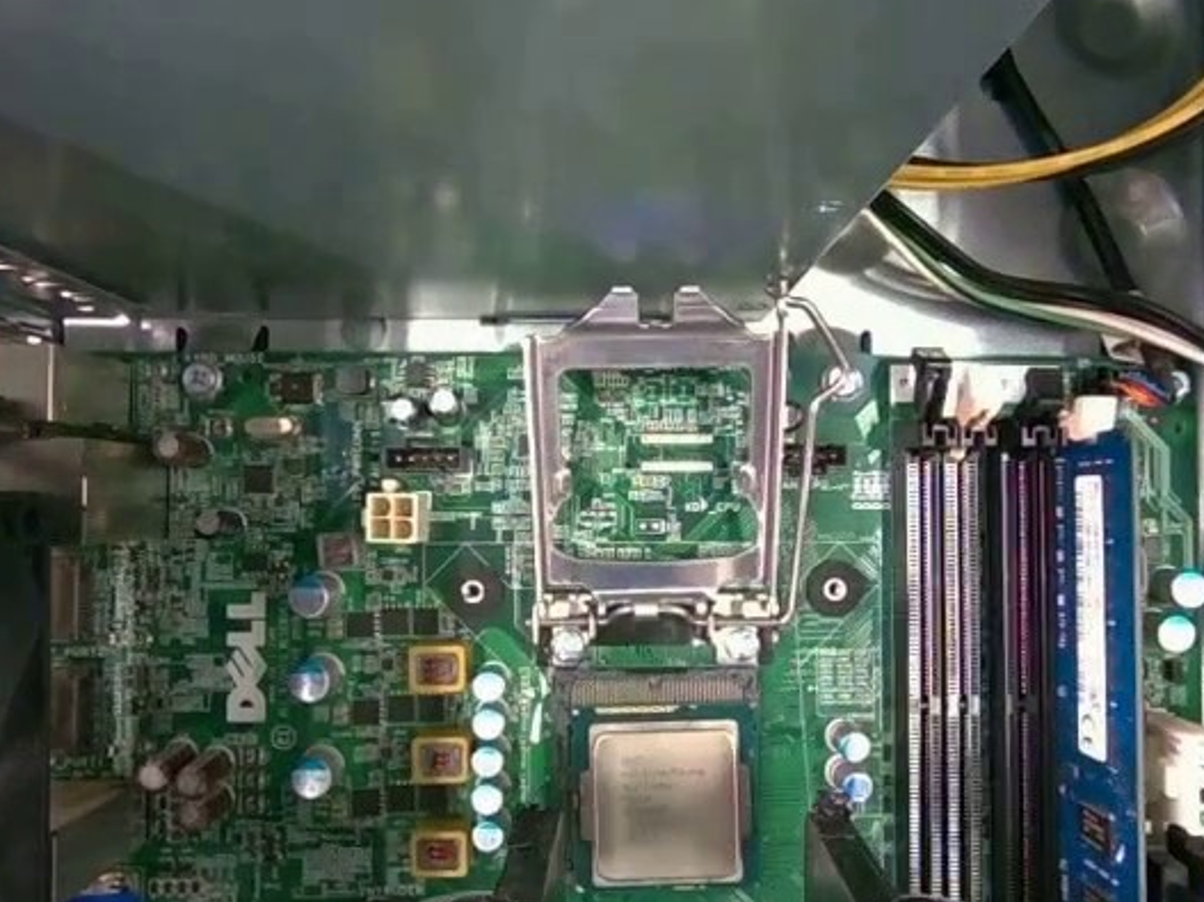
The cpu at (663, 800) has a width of 1.3 inches.
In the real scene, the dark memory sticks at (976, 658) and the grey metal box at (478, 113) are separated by 5.8 inches, point to point.
